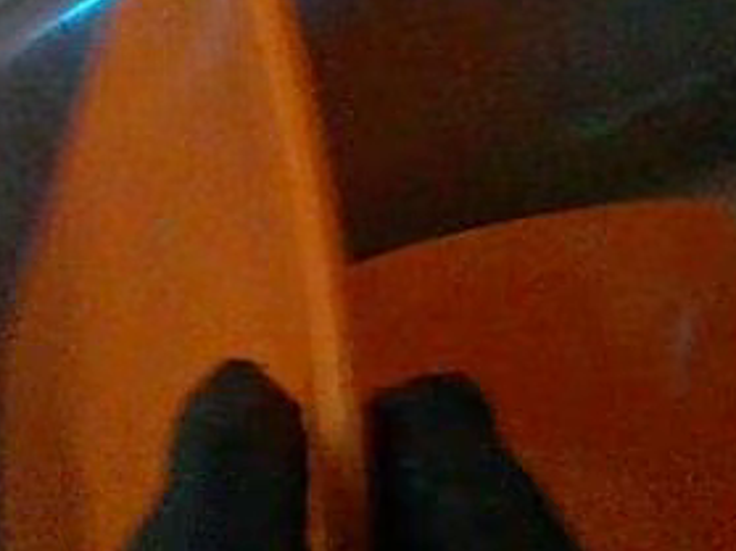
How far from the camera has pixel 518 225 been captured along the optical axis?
34.5 cm

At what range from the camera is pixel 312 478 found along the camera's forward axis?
8.2cm

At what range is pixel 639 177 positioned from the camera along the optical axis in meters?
0.37

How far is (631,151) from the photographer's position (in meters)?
0.37

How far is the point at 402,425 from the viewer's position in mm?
84

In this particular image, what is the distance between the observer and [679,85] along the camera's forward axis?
0.35 m

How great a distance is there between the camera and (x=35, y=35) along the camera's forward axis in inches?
12.58

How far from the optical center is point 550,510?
0.08 m

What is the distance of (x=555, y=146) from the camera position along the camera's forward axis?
14.26 inches
